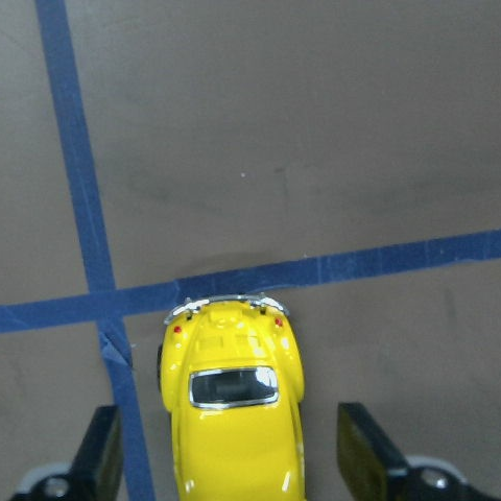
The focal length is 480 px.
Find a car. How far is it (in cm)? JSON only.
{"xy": [230, 373], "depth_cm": 14.6}
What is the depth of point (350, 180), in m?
0.17
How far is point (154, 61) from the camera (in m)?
0.16
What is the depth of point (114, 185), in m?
0.17
